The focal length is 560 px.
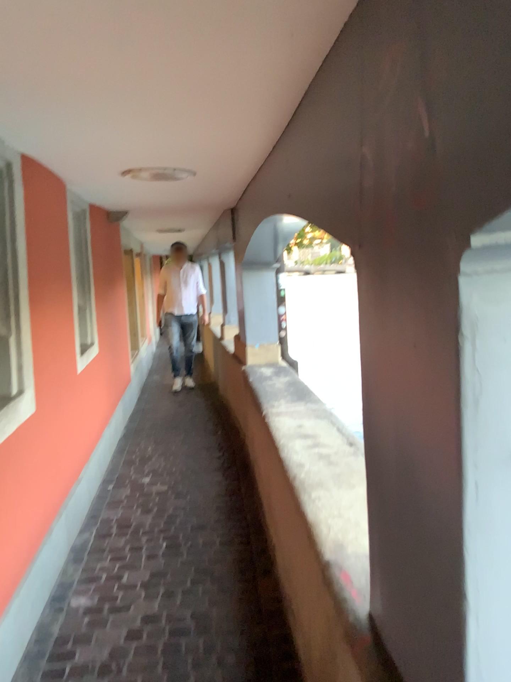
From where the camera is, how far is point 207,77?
5.24 ft

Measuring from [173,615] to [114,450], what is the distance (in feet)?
7.39

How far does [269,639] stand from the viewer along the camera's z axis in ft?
7.23

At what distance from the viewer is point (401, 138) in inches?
36.0

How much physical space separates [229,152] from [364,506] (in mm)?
1702

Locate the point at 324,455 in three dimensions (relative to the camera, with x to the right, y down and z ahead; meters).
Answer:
(0.30, 0.51, 2.38)

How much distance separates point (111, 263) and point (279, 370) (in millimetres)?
1698

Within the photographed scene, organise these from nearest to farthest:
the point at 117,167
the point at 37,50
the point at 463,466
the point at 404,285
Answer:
the point at 463,466
the point at 404,285
the point at 37,50
the point at 117,167

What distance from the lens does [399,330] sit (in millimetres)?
1005

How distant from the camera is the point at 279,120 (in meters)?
2.05

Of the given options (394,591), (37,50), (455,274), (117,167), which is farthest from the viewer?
(117,167)

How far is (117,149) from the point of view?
2535 mm

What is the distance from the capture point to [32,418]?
7.98ft

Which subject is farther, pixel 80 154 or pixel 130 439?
pixel 130 439

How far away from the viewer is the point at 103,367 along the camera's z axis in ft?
14.0

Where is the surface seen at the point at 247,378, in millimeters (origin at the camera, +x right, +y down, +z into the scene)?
(-52, 337, 4254)

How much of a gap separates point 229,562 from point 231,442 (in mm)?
1890

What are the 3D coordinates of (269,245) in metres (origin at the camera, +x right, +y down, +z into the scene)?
(0.11, -0.65, 4.16)

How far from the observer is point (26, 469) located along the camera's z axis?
2.32 m

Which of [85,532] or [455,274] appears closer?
[455,274]

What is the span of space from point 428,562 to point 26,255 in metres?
2.11

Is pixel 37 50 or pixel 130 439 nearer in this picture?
pixel 37 50

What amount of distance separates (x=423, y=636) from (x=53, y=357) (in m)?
2.29
